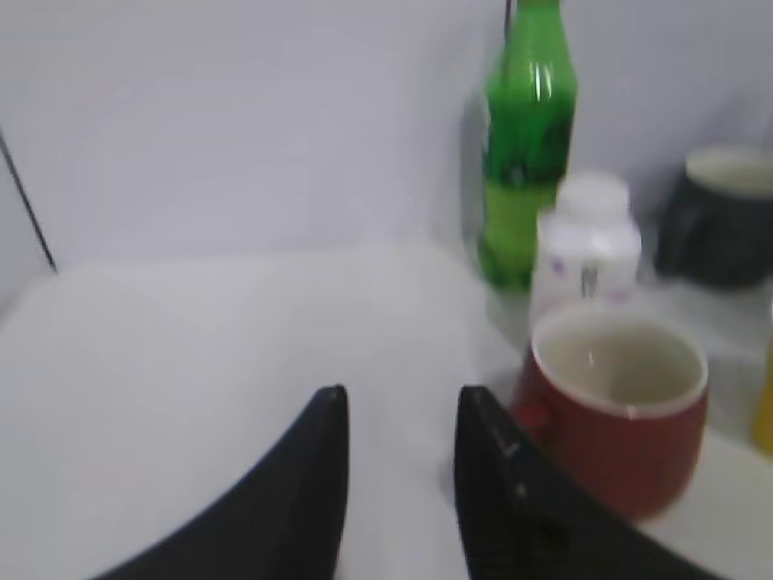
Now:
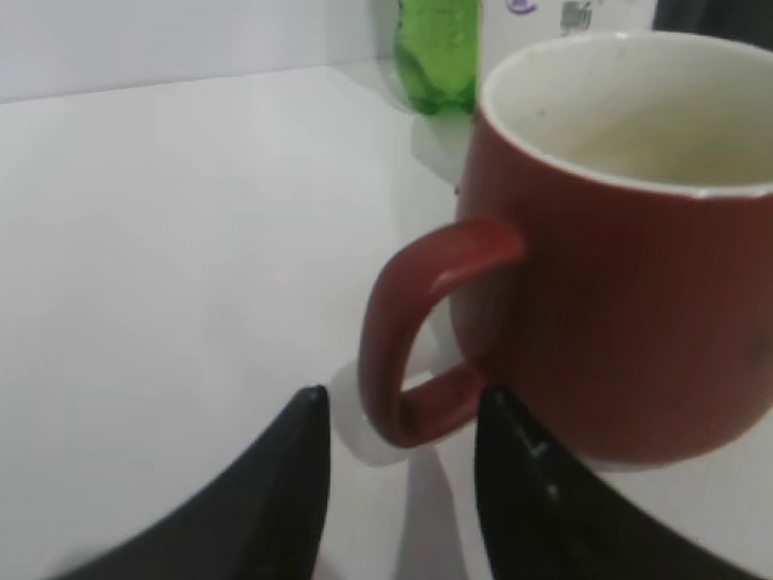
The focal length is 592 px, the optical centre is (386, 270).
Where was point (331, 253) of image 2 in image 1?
[434, 382]
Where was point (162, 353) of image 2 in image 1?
hidden
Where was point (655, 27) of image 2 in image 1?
[634, 279]
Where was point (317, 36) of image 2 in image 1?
[423, 216]
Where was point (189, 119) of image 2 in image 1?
[338, 270]
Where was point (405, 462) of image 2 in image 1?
hidden
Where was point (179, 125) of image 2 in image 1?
[332, 275]
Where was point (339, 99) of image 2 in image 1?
[437, 264]
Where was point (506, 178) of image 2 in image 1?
[539, 385]
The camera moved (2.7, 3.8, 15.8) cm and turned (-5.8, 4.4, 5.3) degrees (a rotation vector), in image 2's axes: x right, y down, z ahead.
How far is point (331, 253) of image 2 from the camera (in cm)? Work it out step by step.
Match in image 1: (434, 382)
Lens distortion: small
With the camera's turn undone = (434, 382) rotated by (5.8, -4.4, -5.3) degrees = (395, 318)
Disparity in y = 318 - 253 = 65 px
Pixels from centre = 318 - 270 = 48 px
Depth = (focal length · move down - pixels from centre · move ahead) / disparity = (592 · 3.8 - 48 · 15.8) / 65 = (2249.6 - 758.4) / 65 = 1491.2 / 65 = 22.9 cm
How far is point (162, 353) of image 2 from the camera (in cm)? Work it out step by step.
Match in image 1: hidden, so can't triangulate
Estimated depth ≈ 19.3 cm
